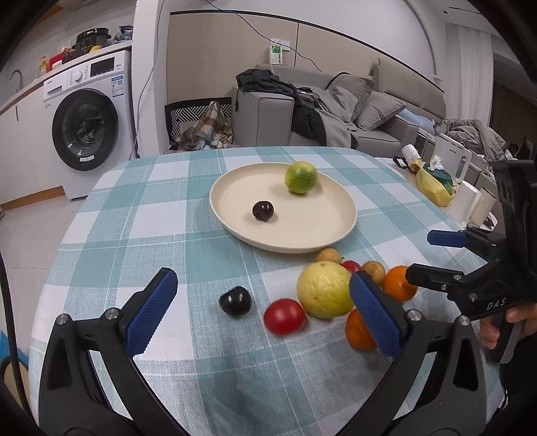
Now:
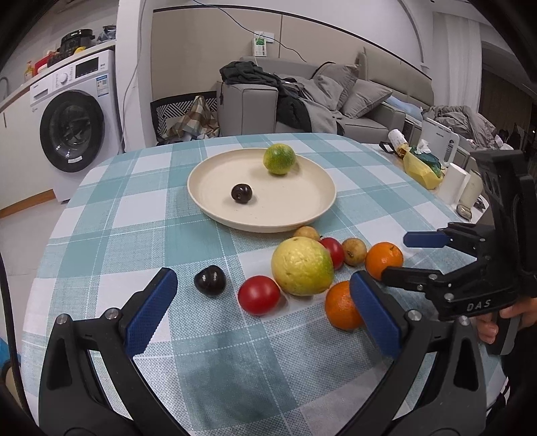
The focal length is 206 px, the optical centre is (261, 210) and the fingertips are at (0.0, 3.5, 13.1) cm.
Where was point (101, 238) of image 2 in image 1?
[117, 249]
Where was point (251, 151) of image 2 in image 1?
[271, 166]
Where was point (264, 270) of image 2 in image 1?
[288, 292]
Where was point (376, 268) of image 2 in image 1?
[393, 290]
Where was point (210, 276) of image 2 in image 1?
[236, 297]
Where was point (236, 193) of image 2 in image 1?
[258, 211]
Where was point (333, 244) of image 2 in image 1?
[355, 267]
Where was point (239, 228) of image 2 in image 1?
[262, 248]
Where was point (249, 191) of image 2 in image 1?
[271, 209]
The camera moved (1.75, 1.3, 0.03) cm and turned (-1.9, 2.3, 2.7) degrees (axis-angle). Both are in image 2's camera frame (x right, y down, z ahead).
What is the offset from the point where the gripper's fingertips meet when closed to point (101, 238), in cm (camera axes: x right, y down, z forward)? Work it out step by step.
In image 1: (117, 249)
Lens distortion: too large to triangulate
Depth ≈ 19.2 cm
Right of the camera ≈ -19.4 cm
Down from the camera ≈ 3.5 cm
Offset = (right, down, depth) − fingertips = (-19.4, 3.5, 19.2) − (0.0, 3.5, 13.1) = (-19.4, 0.0, 6.1) cm
Between the fingers? no
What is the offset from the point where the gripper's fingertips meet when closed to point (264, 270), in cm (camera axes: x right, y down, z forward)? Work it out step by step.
In image 1: (288, 292)
Lens distortion: small
Without the rotation = (288, 292) rotated by (1.9, -2.3, -2.7) degrees = (283, 283)
Disparity in x = 283 − 264 = 19 px
Pixels from centre = 283 − 261 = 22 px
Depth = (focal length × move right − pixels from centre × move ahead) ÷ disparity = (206 × 1.75 − 22 × 0.03) ÷ 19 = (360.5 − 0.66) ÷ 19 = 359.84 ÷ 19 = 18.9 cm
Right of the camera ≈ 0.3 cm
Down from the camera ≈ 5.7 cm
Offset = (right, down, depth) − fingertips = (0.3, 5.7, 18.9) − (0.0, 3.5, 13.1) = (0.3, 2.2, 5.8) cm
Between the fingers? no
